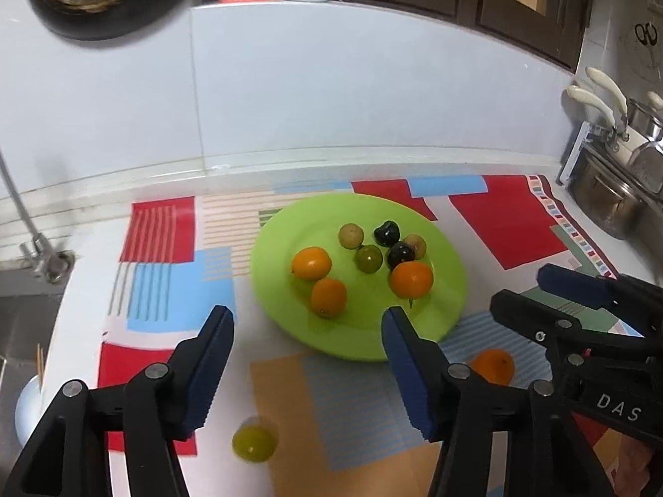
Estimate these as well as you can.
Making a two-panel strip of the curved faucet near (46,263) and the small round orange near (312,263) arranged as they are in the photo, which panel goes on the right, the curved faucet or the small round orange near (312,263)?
the small round orange

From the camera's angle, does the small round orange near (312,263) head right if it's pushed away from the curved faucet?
yes

